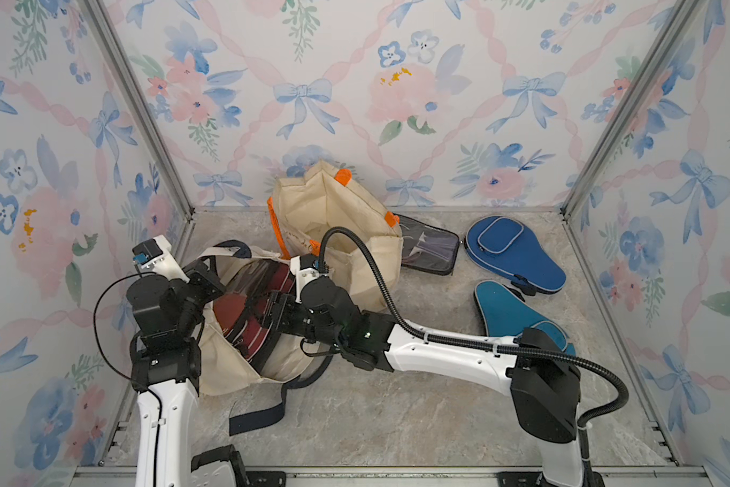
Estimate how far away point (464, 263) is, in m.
1.11
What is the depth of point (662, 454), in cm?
81.2
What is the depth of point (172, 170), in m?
1.13
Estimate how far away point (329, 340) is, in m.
0.64
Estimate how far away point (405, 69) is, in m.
0.94
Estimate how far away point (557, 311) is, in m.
1.01
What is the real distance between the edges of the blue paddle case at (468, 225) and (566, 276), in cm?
28.8
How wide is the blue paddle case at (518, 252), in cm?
16.6
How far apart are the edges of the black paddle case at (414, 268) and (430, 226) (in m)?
0.16
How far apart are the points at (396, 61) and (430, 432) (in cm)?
82.5
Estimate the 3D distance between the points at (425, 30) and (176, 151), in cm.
71.6
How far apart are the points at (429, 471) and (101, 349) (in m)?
0.63
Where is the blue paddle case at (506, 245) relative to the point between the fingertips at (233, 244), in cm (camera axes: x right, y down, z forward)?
64.0, -0.1, 33.0
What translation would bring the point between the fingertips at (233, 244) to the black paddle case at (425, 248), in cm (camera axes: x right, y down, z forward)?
42.3, 0.5, 35.3
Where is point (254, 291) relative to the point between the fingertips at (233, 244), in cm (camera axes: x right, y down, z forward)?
1.0, 10.1, 11.7
